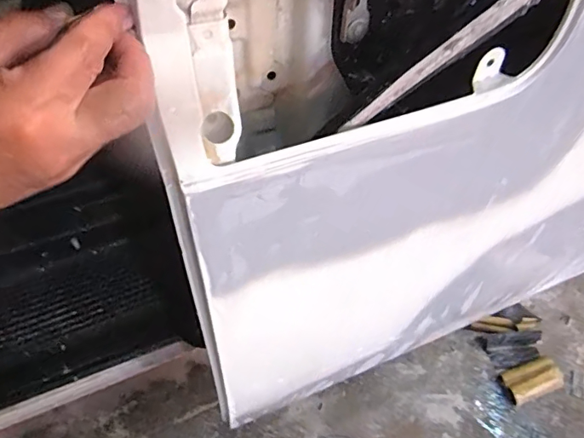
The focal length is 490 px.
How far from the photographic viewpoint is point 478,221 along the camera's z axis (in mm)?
522

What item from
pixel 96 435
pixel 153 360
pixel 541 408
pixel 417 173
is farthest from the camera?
pixel 541 408

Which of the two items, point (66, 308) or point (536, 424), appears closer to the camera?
point (66, 308)

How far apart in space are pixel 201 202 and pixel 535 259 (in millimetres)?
536

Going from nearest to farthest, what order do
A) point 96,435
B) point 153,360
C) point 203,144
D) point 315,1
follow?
point 203,144
point 315,1
point 153,360
point 96,435

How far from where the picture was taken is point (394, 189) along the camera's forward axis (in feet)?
1.332

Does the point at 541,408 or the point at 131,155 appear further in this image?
the point at 541,408

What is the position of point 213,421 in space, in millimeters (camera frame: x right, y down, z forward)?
(-185, 476, 1143)

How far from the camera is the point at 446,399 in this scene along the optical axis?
1.209m

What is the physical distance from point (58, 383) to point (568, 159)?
0.841 m

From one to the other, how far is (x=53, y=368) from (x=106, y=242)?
0.755 ft

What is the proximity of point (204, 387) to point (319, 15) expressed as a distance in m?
1.025

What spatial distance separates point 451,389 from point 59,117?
1.221m

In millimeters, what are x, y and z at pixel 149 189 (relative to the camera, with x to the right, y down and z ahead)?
(-243, -50, 826)

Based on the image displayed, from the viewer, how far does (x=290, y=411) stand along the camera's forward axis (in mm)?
1167

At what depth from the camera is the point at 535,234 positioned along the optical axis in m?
0.621

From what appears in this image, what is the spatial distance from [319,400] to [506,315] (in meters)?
0.557

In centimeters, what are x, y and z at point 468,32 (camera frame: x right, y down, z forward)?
(12.3, -13.0, 33.9)

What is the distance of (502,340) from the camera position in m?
1.289

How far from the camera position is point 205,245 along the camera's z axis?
1.186 ft

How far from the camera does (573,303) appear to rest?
138.1 centimetres

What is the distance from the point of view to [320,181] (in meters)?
0.367
